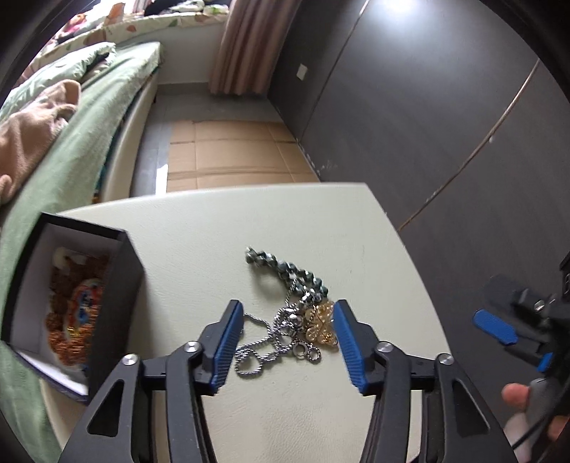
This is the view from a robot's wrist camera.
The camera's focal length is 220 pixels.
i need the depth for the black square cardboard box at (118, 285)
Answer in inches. The black square cardboard box at (118, 285) sits about 4.3 inches away.
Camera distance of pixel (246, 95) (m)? 1.317 meters from the camera.
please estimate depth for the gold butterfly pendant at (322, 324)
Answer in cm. Roughly 18.2 centimeters from the viewpoint.
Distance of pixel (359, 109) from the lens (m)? Maybe 0.683 meters.
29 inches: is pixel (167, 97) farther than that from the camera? yes
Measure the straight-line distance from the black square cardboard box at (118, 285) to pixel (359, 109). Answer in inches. Somewhere around 34.8 inches.
